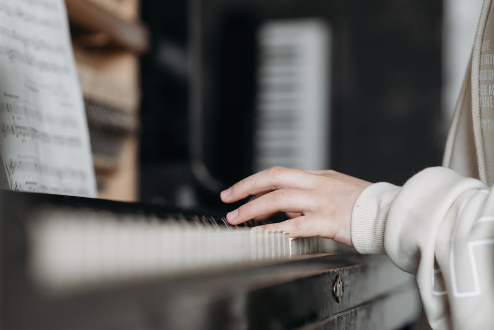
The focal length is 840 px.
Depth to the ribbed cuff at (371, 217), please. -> The range from the camera to the ribbed cuff at (371, 217) is 925 millimeters.
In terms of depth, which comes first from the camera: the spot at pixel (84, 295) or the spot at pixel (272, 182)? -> Of the spot at pixel (84, 295) and the spot at pixel (272, 182), nearest the camera position is the spot at pixel (84, 295).
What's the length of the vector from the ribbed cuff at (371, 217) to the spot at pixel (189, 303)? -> As the crow flies, the ribbed cuff at (371, 217) to the spot at pixel (189, 303) is 347 millimeters.
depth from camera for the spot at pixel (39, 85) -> The scene depth at the spot at pixel (39, 85) is 1186 millimeters.
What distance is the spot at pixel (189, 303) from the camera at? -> In this image, the depth of the spot at pixel (189, 303) is roughly 628 millimeters.
